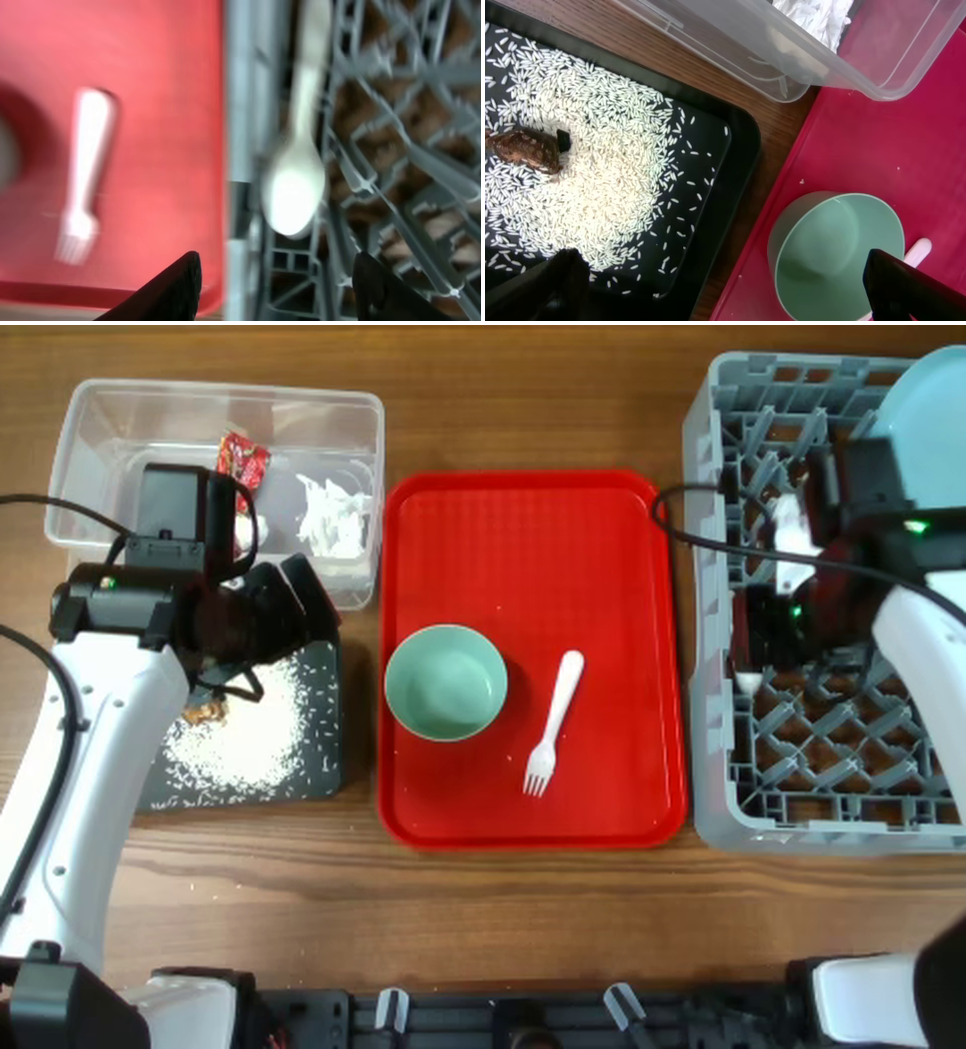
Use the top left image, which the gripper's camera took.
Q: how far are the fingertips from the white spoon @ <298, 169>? 7.9 cm
